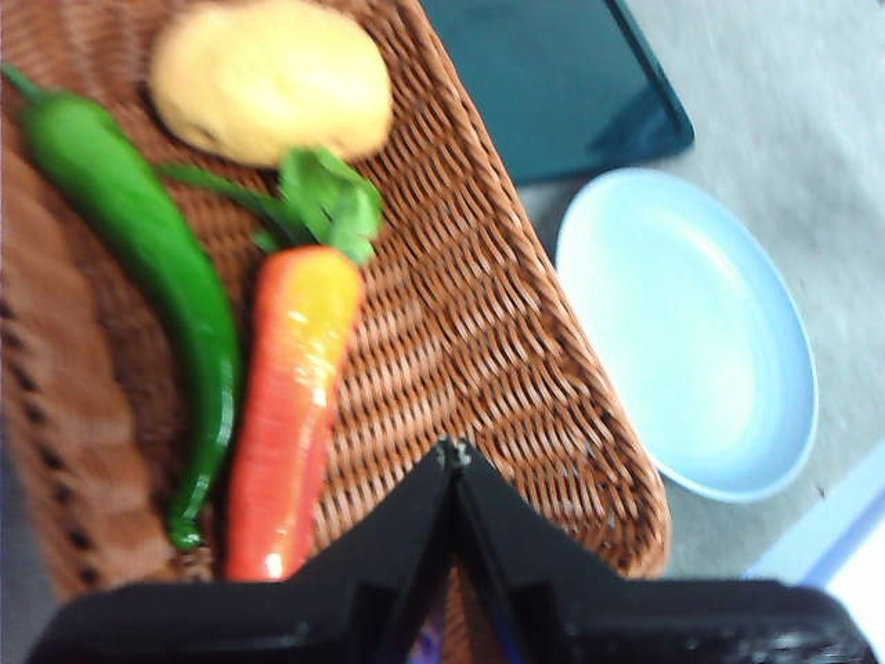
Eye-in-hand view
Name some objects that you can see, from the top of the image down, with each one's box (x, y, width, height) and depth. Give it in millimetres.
- brown wicker basket: [1, 0, 668, 598], 282 mm
- yellow potato: [149, 0, 244, 167], 226 mm
- dark green tray: [423, 0, 271, 183], 421 mm
- green chili pepper: [3, 64, 238, 487], 214 mm
- light blue plate: [556, 169, 261, 333], 398 mm
- orange carrot: [225, 245, 139, 336], 222 mm

